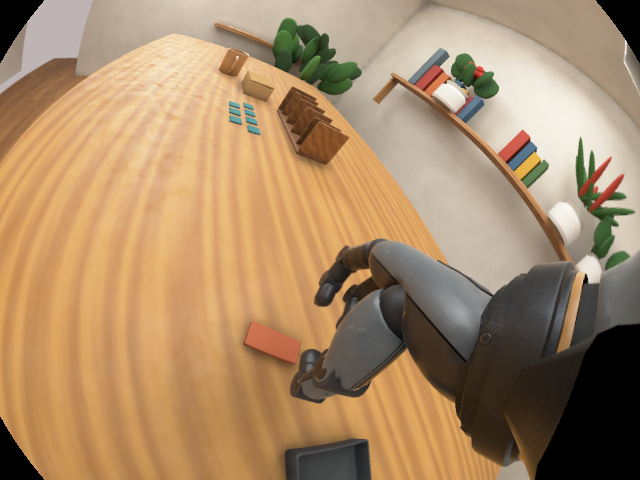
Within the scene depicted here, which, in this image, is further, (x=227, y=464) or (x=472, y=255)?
(x=472, y=255)

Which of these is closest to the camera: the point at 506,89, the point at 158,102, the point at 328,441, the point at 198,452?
the point at 198,452

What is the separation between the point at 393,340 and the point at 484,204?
175.0cm

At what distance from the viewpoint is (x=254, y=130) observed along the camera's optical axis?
0.448 m

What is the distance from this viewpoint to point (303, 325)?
247 mm

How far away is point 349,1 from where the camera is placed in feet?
4.602

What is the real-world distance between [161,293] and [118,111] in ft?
1.214

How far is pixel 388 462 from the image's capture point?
172mm

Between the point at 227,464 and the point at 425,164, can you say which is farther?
the point at 425,164

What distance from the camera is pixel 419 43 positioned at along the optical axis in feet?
5.331

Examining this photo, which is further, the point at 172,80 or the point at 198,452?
the point at 172,80

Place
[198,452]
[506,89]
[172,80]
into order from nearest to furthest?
1. [198,452]
2. [172,80]
3. [506,89]

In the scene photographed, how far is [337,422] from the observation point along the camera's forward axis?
0.187 m

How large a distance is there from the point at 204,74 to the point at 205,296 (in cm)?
74.3

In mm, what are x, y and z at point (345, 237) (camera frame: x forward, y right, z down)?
(411, 48, -5)

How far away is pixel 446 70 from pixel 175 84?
230.5 cm

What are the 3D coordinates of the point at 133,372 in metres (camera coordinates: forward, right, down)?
(0.112, -0.155, 0.110)

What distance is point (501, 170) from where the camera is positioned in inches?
42.75

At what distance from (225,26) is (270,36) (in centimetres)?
52.4

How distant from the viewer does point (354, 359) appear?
0.081 meters

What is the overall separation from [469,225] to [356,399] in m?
1.640

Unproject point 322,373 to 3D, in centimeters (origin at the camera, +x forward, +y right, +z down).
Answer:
(9.1, 0.1, 6.3)

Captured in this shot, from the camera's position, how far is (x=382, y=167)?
3.100 ft
